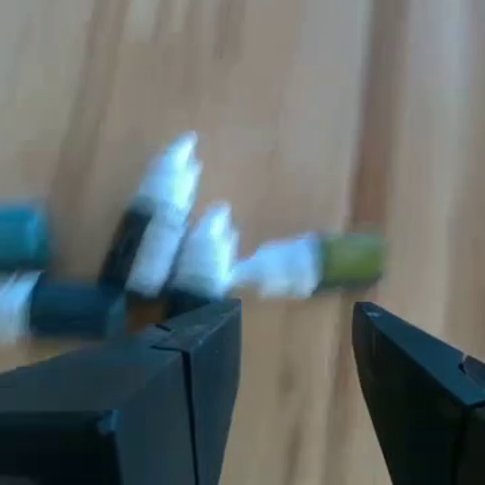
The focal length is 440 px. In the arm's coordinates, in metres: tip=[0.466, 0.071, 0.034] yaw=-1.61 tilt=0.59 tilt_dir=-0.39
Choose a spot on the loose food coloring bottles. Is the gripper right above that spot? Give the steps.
Loose food coloring bottles: pixel (146, 257)
Spot straight below the gripper: (267, 321)
Gap right in the image ≈ -0.040 m
Gap up in the image ≈ 0.017 m
Image right, in the arm's axes = (cos(yaw), sin(yaw)) = (cos(-1.61), sin(-1.61)) = (-0.039, -0.999)
Image up, in the arm's axes = (-sin(yaw), cos(yaw)) = (0.999, -0.039)
Move = gap right × image right + gap up × image up = -0.040 × (-0.039, -0.999) + 0.017 × (0.999, -0.039) = (0.019, 0.039) m
New position = tip + move = (0.466, 0.071) + (0.019, 0.039) = (0.485, 0.110) m
Length of the move = √(0.019² + 0.039²) = 0.043 m
Lined up (within 0.02 m)? 0.043 ≥ 0.02, so no
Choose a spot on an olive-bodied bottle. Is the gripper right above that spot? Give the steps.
Olive-bodied bottle: pixel (329, 257)
Spot straight below the gripper: (267, 321)
Gap right in the image ≈ 0.017 m
Gap up in the image ≈ 0.021 m
Image right, in the arm's axes = (cos(yaw), sin(yaw)) = (cos(-1.61), sin(-1.61)) = (-0.039, -0.999)
Image up, in the arm's axes = (-sin(yaw), cos(yaw)) = (0.999, -0.039)
Move = gap right × image right + gap up × image up = 0.017 × (-0.039, -0.999) + 0.021 × (0.999, -0.039) = (0.020, -0.018) m
New position = tip + move = (0.466, 0.071) + (0.020, -0.018) = (0.486, 0.053) m
Length of the move = √(0.020² + (-0.018)²) = 0.027 m
Lined up (within 0.02 m)? 0.027 ≥ 0.02, so no
